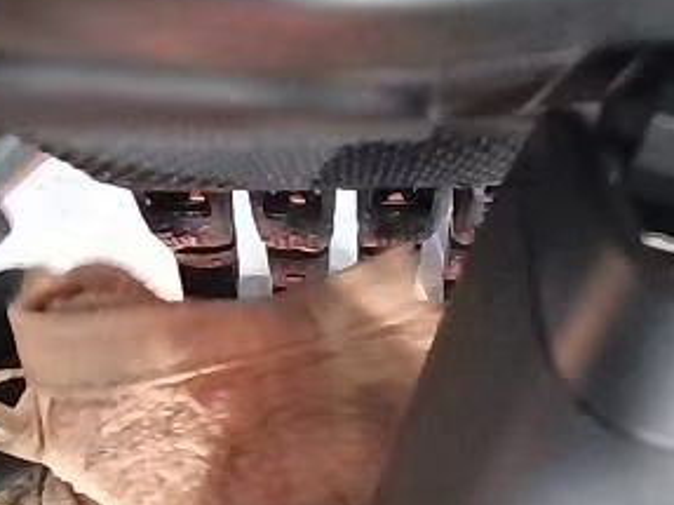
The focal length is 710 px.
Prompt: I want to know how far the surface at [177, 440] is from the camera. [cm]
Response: approx. 12.9 cm

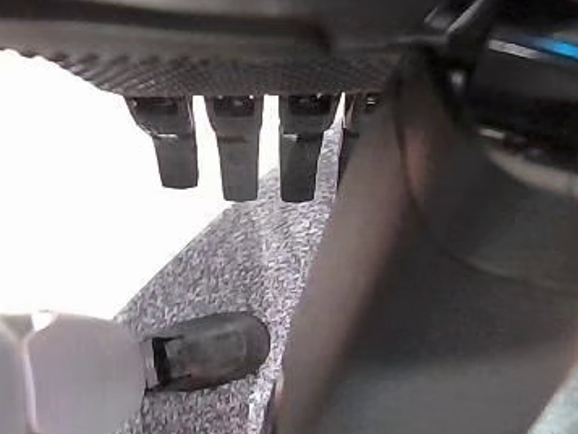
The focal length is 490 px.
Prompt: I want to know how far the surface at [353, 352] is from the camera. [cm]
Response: approx. 6.9 cm

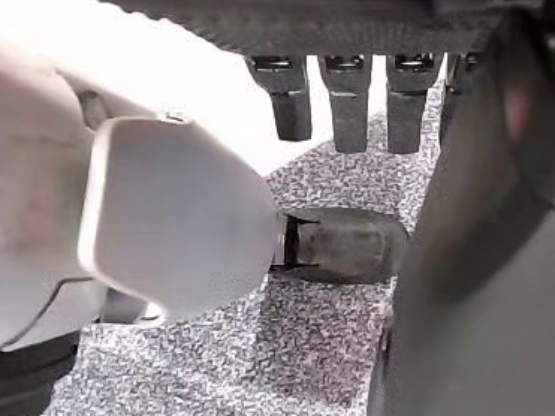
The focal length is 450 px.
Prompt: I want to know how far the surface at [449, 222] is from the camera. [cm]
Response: approx. 6.5 cm

